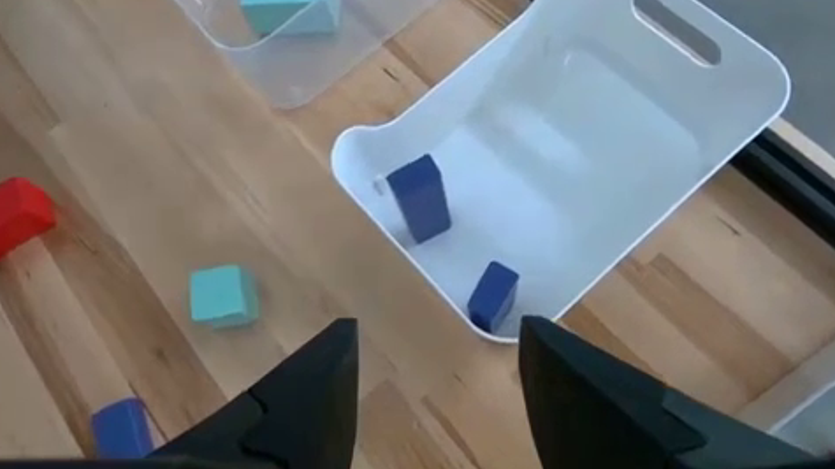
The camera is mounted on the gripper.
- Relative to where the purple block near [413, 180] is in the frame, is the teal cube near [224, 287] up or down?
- Down
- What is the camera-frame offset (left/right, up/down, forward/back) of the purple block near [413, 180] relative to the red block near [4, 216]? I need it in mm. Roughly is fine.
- Right 260 mm, up 14 mm and back 86 mm
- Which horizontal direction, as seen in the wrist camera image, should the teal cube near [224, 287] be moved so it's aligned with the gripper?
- Right
